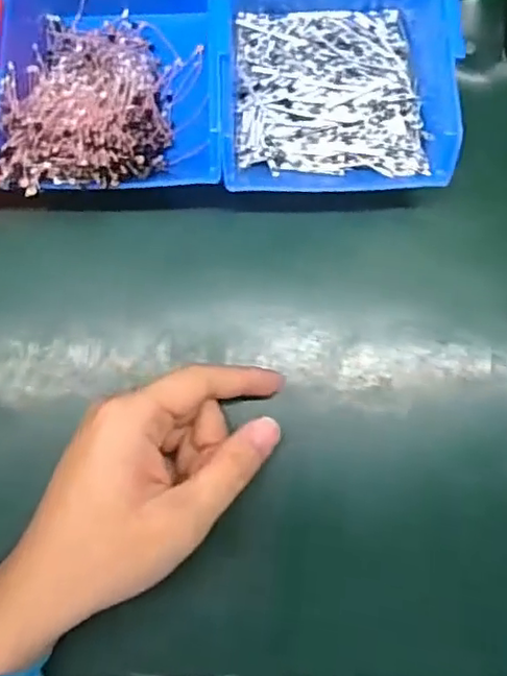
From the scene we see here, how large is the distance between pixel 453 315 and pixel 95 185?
210 mm

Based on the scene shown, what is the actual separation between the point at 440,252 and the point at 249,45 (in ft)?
0.56

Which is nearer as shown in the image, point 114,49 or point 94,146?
point 94,146

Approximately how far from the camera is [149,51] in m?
0.37

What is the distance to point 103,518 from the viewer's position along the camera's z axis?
281 millimetres

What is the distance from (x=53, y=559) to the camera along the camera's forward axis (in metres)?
0.28

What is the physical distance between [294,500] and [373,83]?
0.786 feet

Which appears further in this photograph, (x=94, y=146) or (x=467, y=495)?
(x=467, y=495)

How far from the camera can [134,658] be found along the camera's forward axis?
1.103 feet

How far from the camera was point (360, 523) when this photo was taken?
0.37 meters

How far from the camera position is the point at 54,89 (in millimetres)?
324

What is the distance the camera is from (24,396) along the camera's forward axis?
360 millimetres

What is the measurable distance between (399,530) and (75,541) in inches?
6.92

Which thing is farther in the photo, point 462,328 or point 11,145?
point 462,328

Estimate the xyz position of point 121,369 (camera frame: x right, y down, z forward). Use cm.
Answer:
(-7.4, 1.6, 36.0)

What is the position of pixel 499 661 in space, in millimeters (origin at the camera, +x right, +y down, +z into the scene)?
(121, 157, 351)

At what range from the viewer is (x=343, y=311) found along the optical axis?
1.207 ft

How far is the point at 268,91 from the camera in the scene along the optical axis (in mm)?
355

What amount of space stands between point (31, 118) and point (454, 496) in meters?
0.30

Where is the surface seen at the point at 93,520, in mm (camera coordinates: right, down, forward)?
(-68, 74, 281)
